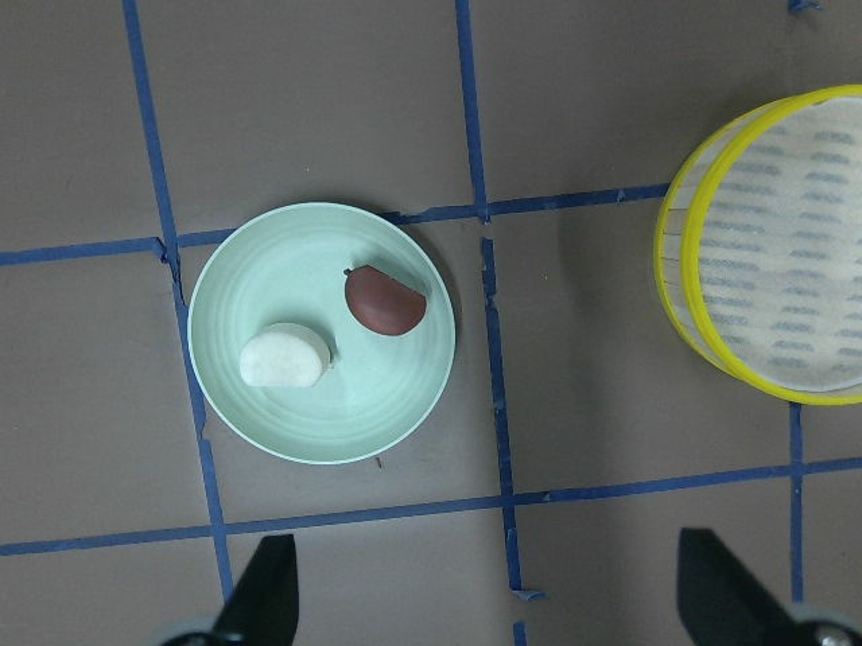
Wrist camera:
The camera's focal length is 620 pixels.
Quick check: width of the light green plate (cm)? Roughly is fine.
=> 20
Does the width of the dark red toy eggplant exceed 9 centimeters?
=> nope
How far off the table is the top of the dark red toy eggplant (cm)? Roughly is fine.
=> 5
